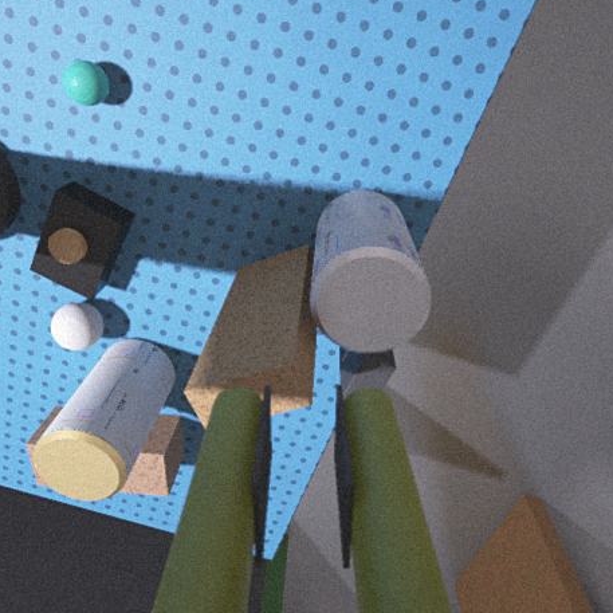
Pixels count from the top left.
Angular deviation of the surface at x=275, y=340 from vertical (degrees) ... 0
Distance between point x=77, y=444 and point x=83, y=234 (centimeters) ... 14.9
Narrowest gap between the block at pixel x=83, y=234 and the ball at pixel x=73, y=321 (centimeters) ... 1.5
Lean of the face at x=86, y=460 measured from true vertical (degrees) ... 90
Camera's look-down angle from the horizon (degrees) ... 62
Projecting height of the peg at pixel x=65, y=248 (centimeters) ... 0.7
